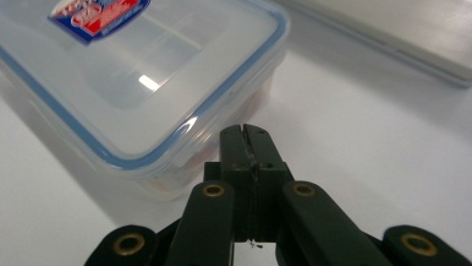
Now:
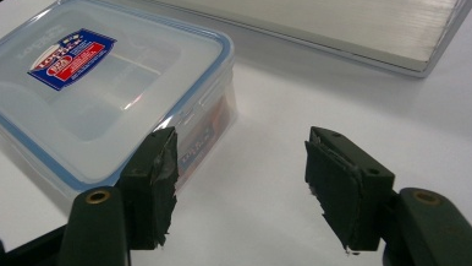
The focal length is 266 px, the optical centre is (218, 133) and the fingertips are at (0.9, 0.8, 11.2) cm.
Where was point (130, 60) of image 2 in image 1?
[165, 26]
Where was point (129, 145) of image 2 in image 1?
[168, 122]
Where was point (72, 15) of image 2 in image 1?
out of view
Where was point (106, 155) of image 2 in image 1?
[143, 129]
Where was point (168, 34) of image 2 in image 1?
[212, 0]
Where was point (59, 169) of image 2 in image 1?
[88, 138]
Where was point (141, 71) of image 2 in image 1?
[178, 41]
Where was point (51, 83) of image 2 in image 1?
[78, 35]
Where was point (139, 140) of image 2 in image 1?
[179, 118]
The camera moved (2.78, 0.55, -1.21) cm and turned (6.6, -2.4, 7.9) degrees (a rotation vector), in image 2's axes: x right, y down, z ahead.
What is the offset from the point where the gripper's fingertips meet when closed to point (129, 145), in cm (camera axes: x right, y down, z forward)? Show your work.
In image 1: (168, 122)
Lens distortion: small
Corrected for the turn = (168, 122) rotated by (-6.6, 2.4, -7.9) degrees = (180, 159)
Parallax in x = 180 - 129 = 51 px
Pixels from centre = 180 - 218 = -38 px
Depth = (focal length * move right - pixels from centre * move ahead) / parallax = (266 * 2.78 - (-38) * (-1.21)) / 51 = (739.48 - 45.98) / 51 = 693.5 / 51 = 13.6 cm
Right of the camera = (x - centre x) * depth / focal length = (129 - 218) * 13.6 / 266 = -4.6 cm
Down from the camera = (y - centre y) * depth / focal length = (145 - 133) * 13.6 / 266 = 0.6 cm
Offset = (right, down, depth) - fingertips = (-4.6, 0.6, 13.6) - (0.9, 0.8, 11.2) = (-5.5, -0.2, 2.4) cm
Between the fingers? no
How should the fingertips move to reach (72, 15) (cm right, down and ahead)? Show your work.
In image 1: out of view, so can't triangulate
Depth by eye ≈ 21.3 cm
Right of the camera = (x - centre x) * depth / focal length = (72 - 218) * 21.3 / 266 = -11.7 cm
Down from the camera = (y - centre y) * depth / focal length = (15 - 133) * 21.3 / 266 = -9.4 cm
Offset = (right, down, depth) - fingertips = (-11.7, -9.4, 21.3) - (0.9, 0.8, 11.2) = (-12.6, -10.2, 10.1) cm
Between the fingers? no
